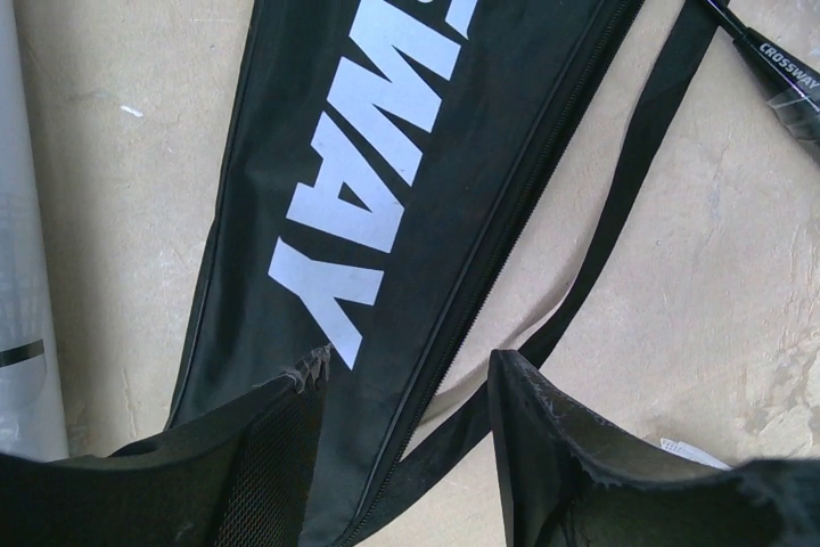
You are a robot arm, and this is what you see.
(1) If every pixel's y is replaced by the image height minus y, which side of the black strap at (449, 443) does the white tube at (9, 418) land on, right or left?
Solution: left
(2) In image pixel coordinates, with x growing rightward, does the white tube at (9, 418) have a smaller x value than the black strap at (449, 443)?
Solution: yes
